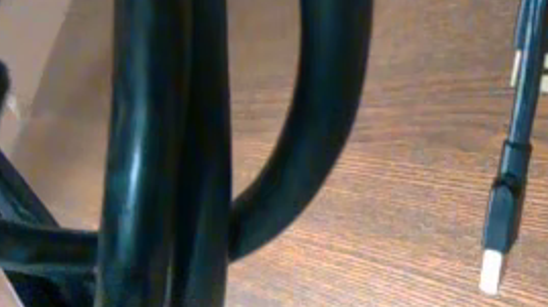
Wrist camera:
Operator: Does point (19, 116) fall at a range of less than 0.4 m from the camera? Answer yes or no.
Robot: No
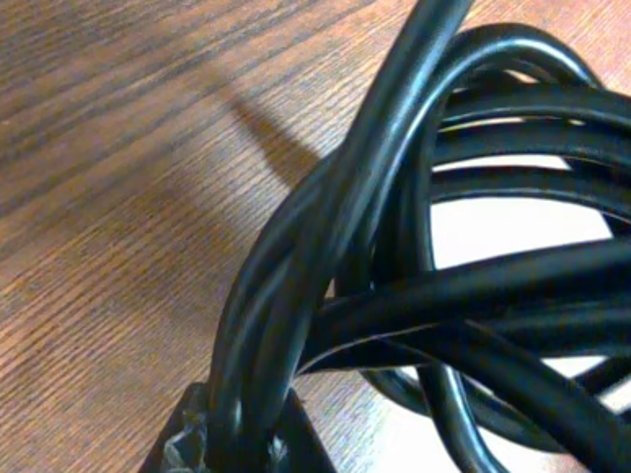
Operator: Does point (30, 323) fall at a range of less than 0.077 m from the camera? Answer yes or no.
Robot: No
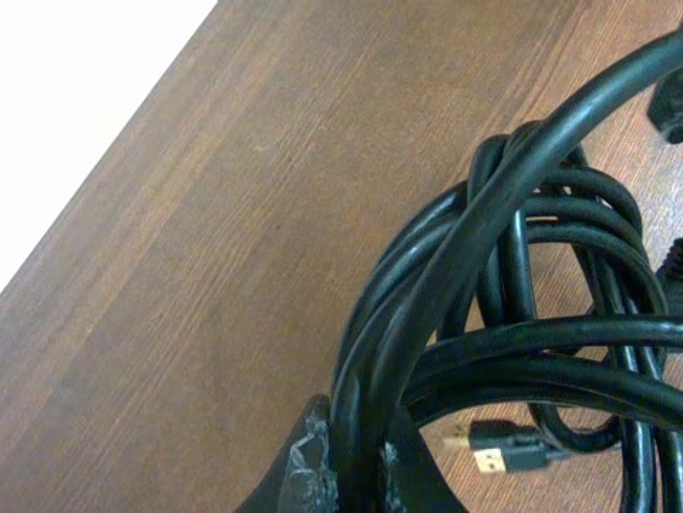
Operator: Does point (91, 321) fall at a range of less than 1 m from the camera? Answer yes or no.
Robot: Yes
